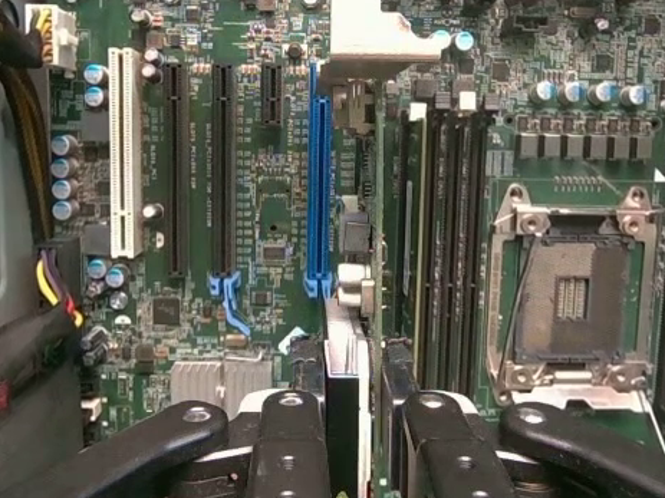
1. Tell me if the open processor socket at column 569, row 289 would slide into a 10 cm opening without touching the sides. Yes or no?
yes
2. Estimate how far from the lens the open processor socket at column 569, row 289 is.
Close to 25.5 cm.
